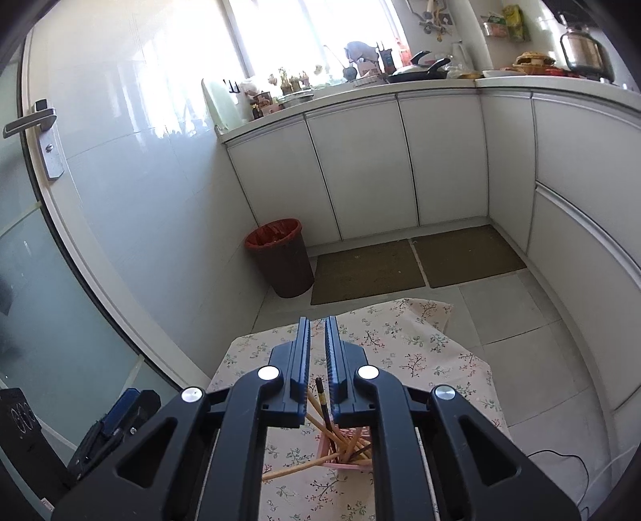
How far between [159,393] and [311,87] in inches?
66.82

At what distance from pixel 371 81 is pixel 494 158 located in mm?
797

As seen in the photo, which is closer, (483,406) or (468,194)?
(483,406)

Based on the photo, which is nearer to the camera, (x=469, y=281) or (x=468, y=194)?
(x=469, y=281)

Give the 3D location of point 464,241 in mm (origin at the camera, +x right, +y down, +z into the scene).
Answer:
(737, -117, 1075)

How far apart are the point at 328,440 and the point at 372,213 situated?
1.032 m

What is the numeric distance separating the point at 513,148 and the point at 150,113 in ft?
4.290

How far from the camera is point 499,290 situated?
77.7cm

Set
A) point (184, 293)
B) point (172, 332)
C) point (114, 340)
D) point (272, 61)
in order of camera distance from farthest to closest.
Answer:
point (272, 61)
point (184, 293)
point (172, 332)
point (114, 340)

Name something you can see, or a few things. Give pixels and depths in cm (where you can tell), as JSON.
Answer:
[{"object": "glass door", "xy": [48, 249]}, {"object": "holder", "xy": [348, 448], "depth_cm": 26.5}]

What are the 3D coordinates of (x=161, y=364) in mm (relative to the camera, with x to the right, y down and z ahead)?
(-335, 216, 424)

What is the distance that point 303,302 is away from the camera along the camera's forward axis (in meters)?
1.095

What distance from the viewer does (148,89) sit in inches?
20.78

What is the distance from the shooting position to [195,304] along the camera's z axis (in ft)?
2.395

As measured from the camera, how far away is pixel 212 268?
0.849 metres

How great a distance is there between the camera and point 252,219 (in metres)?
1.208

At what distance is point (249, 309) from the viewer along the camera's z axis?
3.433ft

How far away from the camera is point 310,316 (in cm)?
101.1
